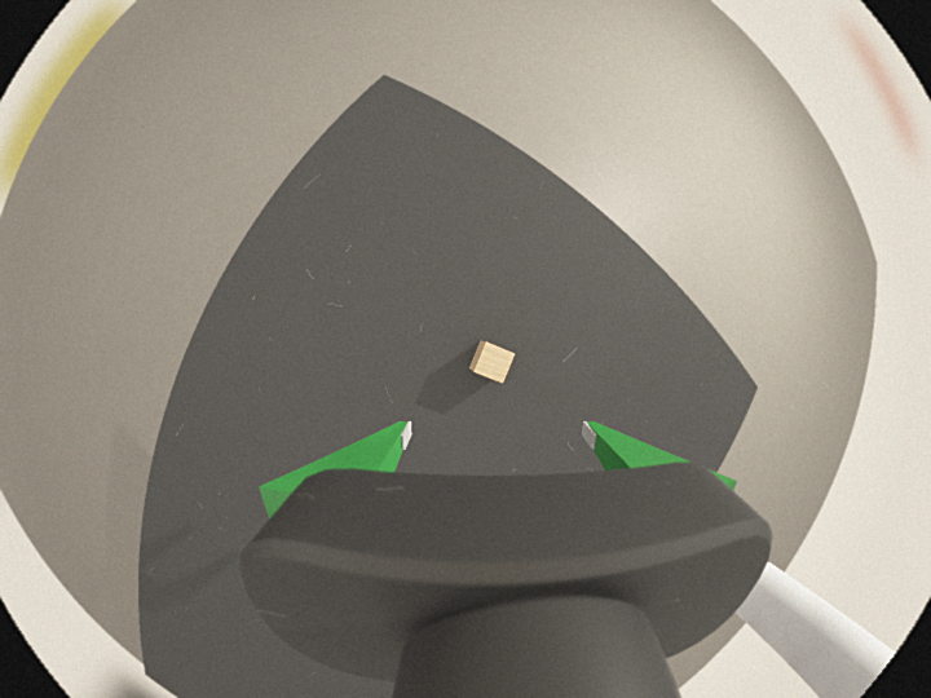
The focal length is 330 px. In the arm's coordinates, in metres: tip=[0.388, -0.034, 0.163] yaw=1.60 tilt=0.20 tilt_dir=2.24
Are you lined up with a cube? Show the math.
Cube: at (492, 361)
Where the gripper would land: (461, 381)
Offset right in the image ~ 0.021 m
Offset up in the image ~ 0.019 m
Image right, in the arm's axes = (cos(yaw), sin(yaw)) = (cos(1.60), sin(1.60)) = (-0.029, 1.000)
Image up, in the arm's axes = (-sin(yaw), cos(yaw)) = (-1.000, -0.029)
Move = offset right * image right + offset up * image up = 0.021 * (-0.029, 1.000) + 0.019 * (-1.000, -0.029) = (-0.020, 0.020) m
Goal = tip + move = (0.388, -0.034) + (-0.020, 0.020) = (0.368, -0.014) m
Distance to move = sqrt((-0.020)**2 + 0.020**2) = 0.028 m
Lined up (within 0.02 m)? 0.028 >= 0.02, so no
